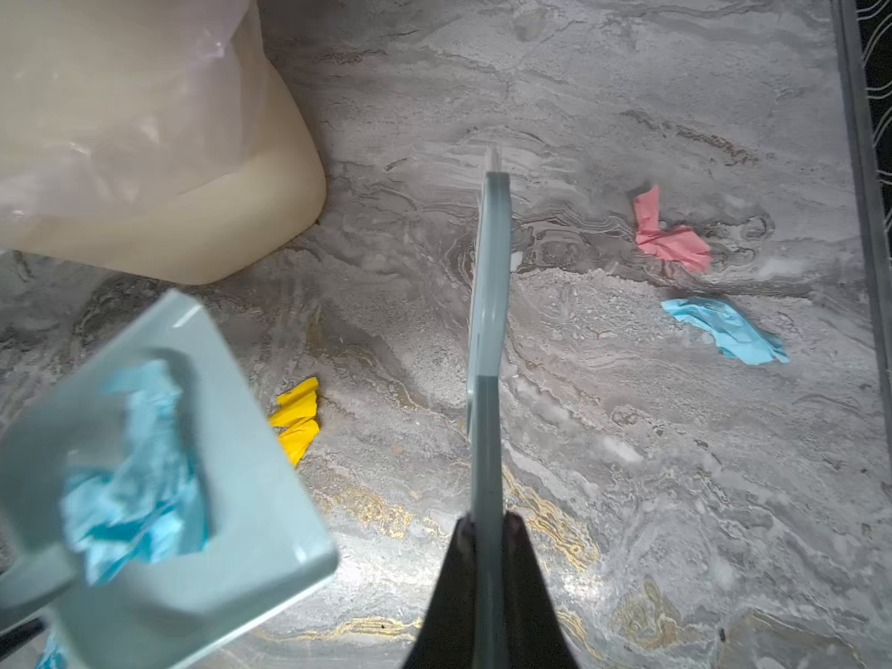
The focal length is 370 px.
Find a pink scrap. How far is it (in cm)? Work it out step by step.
Pixel: (679, 245)
Opposite edges: (634, 199), (696, 272)
Span in the image = √((696 − 634)² + (272 − 199)²) = 96 px
Physical span ≈ 7.9 cm
Depth = focal length × physical span / span in the image = 370 × 7.9 / 96 = 30.4 cm
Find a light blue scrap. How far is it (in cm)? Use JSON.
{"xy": [133, 509], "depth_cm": 14.8}
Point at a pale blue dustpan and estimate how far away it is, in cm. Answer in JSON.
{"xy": [170, 609], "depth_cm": 17.3}
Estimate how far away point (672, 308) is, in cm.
30.3
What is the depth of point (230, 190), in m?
0.261
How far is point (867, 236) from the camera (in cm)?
31.0
